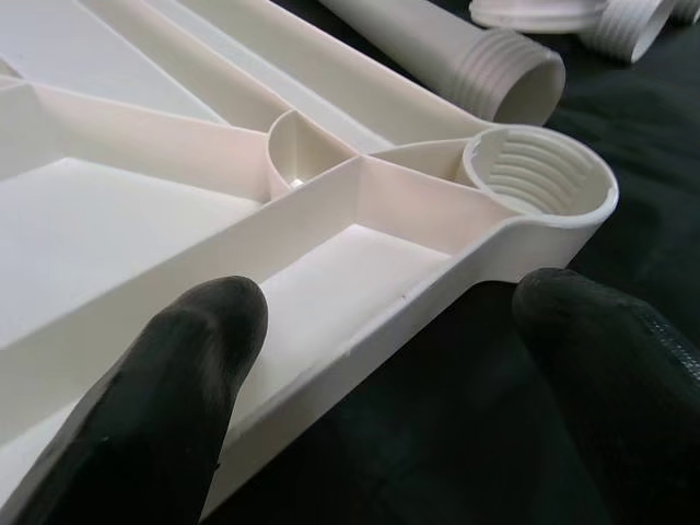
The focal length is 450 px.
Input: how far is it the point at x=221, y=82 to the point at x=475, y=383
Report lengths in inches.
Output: 6.3 inches
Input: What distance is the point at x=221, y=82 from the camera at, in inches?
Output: 7.6 inches
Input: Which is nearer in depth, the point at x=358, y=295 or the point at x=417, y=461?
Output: the point at x=417, y=461
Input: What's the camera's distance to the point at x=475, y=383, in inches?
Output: 4.7 inches
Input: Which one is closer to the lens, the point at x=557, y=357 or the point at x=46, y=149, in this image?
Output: the point at x=557, y=357
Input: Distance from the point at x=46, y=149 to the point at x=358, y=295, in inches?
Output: 5.4 inches
